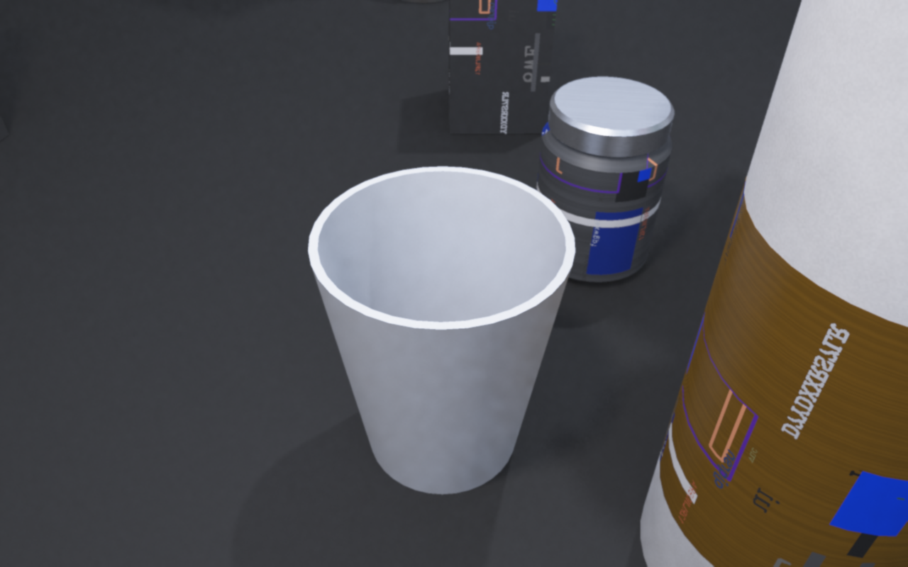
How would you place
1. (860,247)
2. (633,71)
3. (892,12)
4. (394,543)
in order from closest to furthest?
(892,12) < (860,247) < (394,543) < (633,71)

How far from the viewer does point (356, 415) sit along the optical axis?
330 mm

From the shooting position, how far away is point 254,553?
280mm

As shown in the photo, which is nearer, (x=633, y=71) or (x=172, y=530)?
(x=172, y=530)

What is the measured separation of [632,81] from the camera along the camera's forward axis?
0.38 metres

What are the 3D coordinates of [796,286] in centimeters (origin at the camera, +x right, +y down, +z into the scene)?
(7.8, 0.1, 16.8)

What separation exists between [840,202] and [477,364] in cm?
11.9

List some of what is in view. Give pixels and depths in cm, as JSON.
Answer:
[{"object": "jar", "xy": [606, 171], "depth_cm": 34.8}]

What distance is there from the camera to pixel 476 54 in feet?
1.59

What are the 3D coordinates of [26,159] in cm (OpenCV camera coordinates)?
(-28.7, -8.3, 49.4)

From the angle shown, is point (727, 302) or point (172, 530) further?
point (172, 530)

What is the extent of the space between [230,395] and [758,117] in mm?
426

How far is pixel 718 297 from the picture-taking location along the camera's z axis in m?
0.20

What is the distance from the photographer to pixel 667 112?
352 mm

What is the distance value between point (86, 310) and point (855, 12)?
0.37 m

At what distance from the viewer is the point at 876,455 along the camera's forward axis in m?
0.18

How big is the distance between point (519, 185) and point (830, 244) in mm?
138

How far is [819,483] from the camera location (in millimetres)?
189
